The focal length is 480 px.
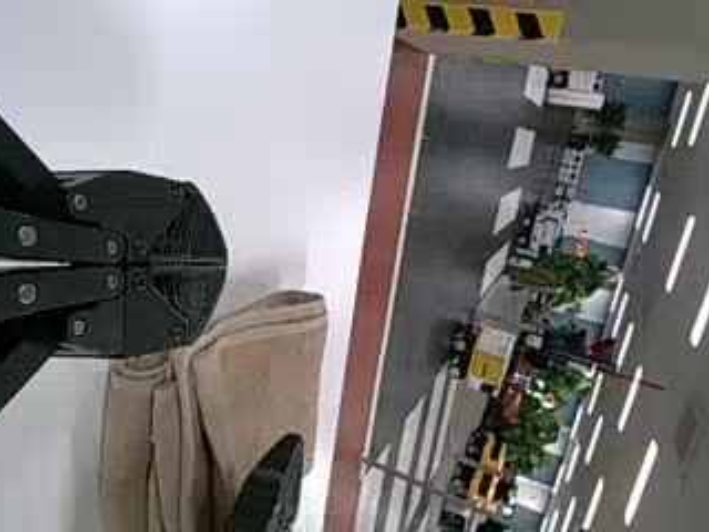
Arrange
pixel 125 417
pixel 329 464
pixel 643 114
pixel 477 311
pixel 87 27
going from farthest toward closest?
pixel 643 114 > pixel 477 311 > pixel 329 464 > pixel 125 417 > pixel 87 27

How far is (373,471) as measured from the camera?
411.4 cm

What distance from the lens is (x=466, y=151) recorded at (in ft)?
13.95

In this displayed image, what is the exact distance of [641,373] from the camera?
25.324ft

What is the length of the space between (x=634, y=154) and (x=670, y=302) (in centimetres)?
637.0

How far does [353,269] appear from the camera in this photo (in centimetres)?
59.1

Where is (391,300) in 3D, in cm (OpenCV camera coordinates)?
(27.1, 24.9, 347.9)

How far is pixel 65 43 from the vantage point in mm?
237

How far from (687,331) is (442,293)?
3623mm

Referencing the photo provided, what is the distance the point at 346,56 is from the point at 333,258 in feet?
0.69

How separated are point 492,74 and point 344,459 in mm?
3603

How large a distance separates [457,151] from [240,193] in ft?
12.72

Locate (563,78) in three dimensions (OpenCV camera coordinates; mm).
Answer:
(3653, -3267, 8083)

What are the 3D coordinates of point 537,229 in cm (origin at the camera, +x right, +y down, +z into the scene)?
(353.9, -70.7, 904.8)

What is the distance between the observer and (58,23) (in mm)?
232

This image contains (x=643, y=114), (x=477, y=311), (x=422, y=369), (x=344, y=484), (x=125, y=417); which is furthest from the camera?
(x=643, y=114)

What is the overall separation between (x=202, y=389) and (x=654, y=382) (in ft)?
26.42

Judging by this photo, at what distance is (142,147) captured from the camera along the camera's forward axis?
0.29 meters

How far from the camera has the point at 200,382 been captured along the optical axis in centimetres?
33.4

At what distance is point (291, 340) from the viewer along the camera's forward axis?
1.319 ft

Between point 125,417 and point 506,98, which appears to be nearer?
point 125,417

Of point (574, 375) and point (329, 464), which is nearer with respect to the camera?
point (329, 464)

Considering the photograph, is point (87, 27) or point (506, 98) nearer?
point (87, 27)
